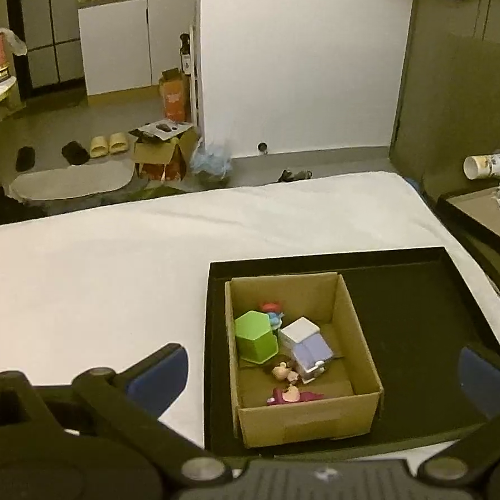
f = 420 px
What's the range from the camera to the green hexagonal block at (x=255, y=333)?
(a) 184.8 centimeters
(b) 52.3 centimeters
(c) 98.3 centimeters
b
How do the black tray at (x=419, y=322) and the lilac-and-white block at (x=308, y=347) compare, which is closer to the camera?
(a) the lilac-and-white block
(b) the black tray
a
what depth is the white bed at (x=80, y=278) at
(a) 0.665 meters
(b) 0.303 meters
a
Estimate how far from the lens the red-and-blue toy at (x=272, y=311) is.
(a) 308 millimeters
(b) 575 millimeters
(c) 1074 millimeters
b
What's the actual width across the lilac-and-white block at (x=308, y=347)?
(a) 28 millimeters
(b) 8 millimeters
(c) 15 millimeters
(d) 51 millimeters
d
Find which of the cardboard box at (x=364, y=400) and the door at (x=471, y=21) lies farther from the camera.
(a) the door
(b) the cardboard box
a
